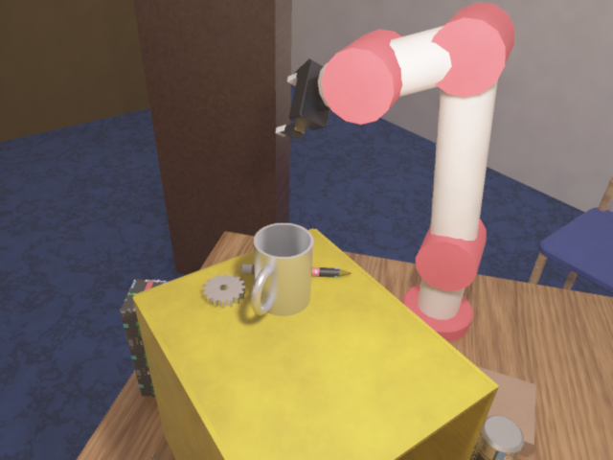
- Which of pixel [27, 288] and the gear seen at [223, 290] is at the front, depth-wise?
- The gear seen at [223, 290]
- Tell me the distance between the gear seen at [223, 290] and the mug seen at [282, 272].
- Roughly 9.4 cm
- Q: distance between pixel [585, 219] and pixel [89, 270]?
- Roughly 199.0 cm
